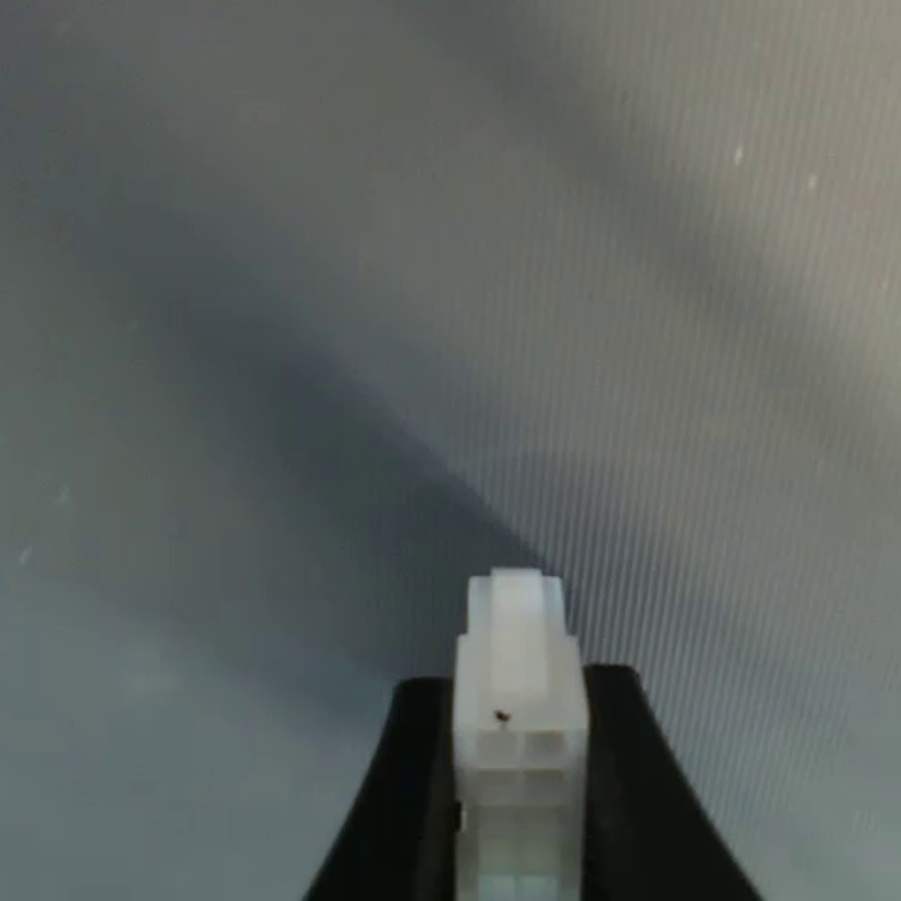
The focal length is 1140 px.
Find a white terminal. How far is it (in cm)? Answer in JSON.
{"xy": [520, 714], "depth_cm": 9.8}
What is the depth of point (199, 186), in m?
0.10
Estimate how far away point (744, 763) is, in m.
0.13
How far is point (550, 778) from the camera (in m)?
0.10
